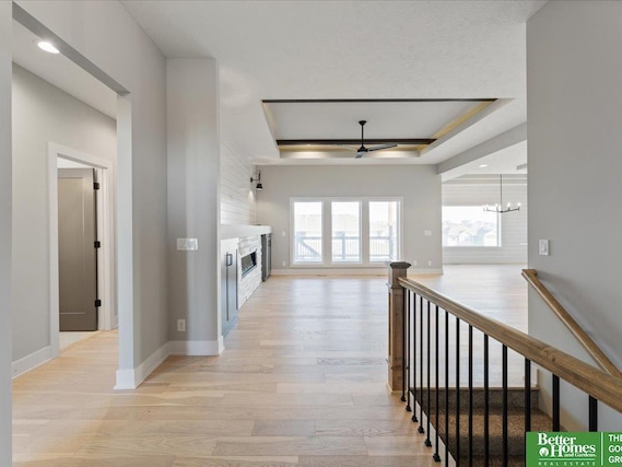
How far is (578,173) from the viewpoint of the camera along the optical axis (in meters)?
2.34

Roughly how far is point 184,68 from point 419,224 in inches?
279

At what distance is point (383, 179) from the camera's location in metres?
8.97

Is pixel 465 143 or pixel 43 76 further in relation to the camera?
pixel 465 143

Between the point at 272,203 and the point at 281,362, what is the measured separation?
6.13 metres

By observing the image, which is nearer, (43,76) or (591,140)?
(591,140)

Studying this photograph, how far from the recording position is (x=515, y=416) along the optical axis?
2.81 meters

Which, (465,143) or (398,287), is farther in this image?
(465,143)

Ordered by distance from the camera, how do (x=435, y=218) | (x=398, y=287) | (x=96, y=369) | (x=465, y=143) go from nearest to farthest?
(x=398, y=287), (x=96, y=369), (x=465, y=143), (x=435, y=218)

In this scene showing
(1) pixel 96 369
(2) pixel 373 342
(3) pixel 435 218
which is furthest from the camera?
(3) pixel 435 218

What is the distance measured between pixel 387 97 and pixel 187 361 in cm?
374

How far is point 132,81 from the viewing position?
8.85ft

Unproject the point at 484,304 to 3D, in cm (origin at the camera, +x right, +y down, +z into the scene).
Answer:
(276, 113, 548)

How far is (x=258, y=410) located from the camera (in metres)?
2.35

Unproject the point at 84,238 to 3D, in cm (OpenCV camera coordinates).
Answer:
(-276, 7, 420)

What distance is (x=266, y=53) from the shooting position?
3.24 meters

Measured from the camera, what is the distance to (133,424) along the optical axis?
220 centimetres

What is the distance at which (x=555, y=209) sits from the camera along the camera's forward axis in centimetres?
256

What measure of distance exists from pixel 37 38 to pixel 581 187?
4060mm

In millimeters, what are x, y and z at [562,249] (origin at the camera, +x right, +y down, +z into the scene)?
(1816, 118, 2491)

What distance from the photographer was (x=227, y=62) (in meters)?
3.42

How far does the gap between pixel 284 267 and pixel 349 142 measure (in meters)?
3.52

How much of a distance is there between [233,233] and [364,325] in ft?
6.67
